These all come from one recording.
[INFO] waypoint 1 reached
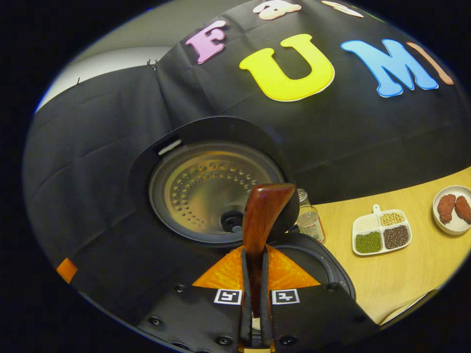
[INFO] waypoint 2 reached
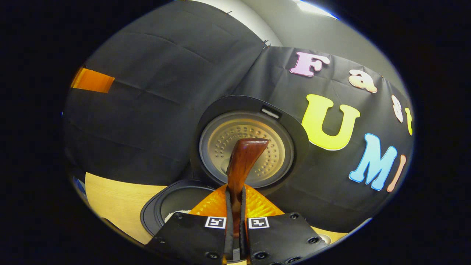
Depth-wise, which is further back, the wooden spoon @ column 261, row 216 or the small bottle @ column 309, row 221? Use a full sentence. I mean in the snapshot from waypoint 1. Comparing the small bottle @ column 309, row 221 and the wooden spoon @ column 261, row 216, the more distant object is the small bottle.
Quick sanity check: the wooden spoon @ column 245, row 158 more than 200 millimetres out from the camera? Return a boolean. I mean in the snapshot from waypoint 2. false
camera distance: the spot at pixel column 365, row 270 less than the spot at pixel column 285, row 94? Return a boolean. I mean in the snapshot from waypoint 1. true
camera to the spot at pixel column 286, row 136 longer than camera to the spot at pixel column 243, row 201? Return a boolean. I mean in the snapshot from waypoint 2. true
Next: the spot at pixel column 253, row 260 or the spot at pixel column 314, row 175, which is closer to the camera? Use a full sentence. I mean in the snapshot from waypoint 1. Of the spot at pixel column 253, row 260 and the spot at pixel column 314, row 175, the shallower in depth is the spot at pixel column 253, row 260.
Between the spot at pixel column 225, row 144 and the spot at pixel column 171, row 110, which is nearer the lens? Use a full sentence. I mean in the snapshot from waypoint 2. Of the spot at pixel column 225, row 144 and the spot at pixel column 171, row 110, the one nearer the lens is the spot at pixel column 225, row 144.
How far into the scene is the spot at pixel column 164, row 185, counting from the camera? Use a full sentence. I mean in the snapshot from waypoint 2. The camera sees the spot at pixel column 164, row 185 at a depth of 742 millimetres.
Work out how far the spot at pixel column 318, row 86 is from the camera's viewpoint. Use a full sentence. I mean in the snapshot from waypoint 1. The spot at pixel column 318, row 86 has a depth from the camera of 414 millimetres.
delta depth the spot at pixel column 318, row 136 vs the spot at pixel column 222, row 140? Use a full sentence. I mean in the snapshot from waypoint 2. Taking the spot at pixel column 222, row 140 as the reference, the spot at pixel column 318, row 136 is farther away by 295 millimetres.
